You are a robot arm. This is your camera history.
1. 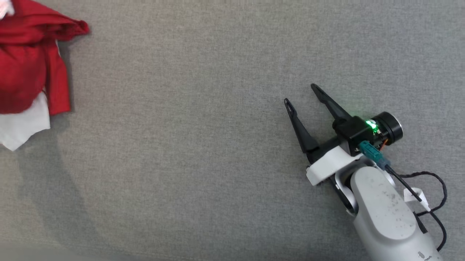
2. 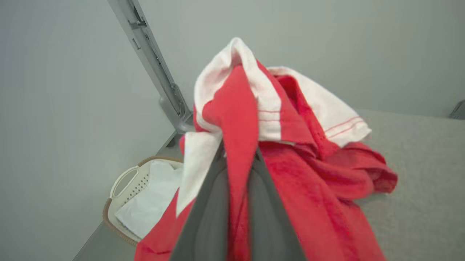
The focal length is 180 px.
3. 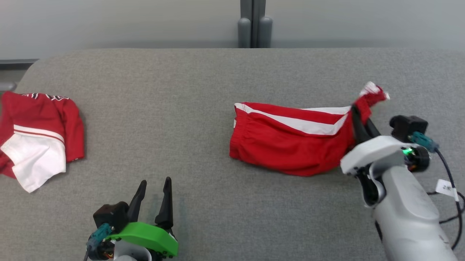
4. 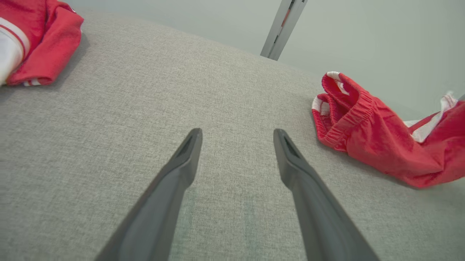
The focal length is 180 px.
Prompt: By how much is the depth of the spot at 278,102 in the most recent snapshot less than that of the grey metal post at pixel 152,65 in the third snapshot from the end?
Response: 38.4 cm.

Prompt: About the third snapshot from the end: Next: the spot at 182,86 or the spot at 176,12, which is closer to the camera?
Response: The spot at 176,12.

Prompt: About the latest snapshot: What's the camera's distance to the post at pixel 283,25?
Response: 61.1 cm.

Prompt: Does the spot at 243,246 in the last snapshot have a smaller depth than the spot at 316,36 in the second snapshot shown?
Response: Yes.

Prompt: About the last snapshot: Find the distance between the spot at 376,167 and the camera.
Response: 20.8 cm.

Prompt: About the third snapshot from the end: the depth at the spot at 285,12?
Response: 44.7 cm.

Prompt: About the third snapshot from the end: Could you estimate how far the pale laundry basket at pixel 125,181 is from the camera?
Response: 57.5 cm.

